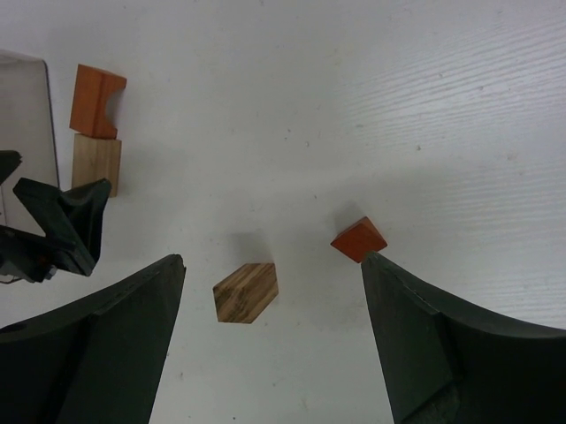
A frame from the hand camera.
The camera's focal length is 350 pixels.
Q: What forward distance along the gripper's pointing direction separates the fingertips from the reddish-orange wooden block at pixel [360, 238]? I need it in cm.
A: 7.4cm
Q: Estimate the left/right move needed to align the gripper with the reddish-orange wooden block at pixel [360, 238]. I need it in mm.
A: right: 62mm
